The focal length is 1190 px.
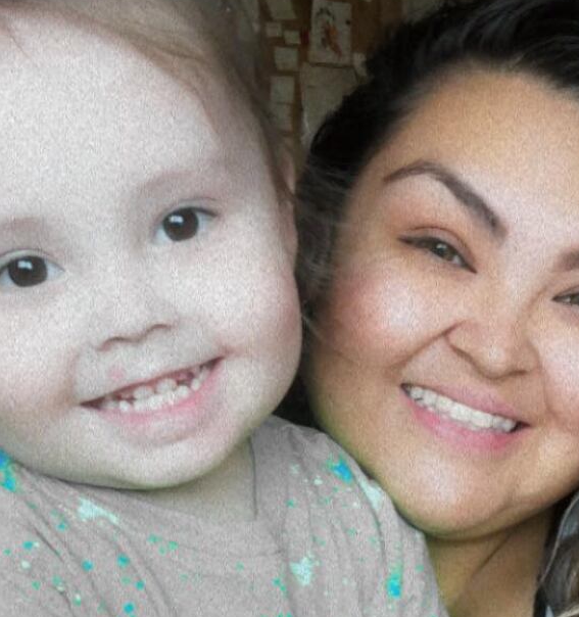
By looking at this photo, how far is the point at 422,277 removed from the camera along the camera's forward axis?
1.05m

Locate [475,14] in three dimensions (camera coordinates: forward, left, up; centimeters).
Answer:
(123, -19, 31)

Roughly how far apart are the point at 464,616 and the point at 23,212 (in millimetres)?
667

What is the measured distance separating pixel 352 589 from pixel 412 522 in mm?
152

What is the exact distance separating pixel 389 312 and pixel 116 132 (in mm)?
407

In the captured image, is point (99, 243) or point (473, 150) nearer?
point (99, 243)

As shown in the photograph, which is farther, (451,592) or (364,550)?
(451,592)

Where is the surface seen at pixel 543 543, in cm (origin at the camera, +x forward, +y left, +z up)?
(123, -26, -24)

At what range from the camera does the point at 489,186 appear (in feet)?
3.37

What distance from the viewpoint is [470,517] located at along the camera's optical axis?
104 centimetres

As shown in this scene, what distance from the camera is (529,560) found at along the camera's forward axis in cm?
121

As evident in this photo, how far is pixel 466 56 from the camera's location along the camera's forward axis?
120 centimetres

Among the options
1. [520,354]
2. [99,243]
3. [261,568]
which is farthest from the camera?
[520,354]

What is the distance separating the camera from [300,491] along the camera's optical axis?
36.1 inches

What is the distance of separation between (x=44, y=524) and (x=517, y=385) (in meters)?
0.45

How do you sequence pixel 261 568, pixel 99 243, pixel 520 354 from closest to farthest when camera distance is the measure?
pixel 99 243 < pixel 261 568 < pixel 520 354

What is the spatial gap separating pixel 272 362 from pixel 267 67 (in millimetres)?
267

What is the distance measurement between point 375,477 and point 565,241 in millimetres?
260

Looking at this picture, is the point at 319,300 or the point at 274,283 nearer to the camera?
the point at 274,283

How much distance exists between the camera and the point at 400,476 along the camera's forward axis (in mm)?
1013

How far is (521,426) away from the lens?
1.07 m

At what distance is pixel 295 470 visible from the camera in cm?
94

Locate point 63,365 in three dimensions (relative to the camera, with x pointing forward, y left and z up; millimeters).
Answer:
(704, 133, -33)
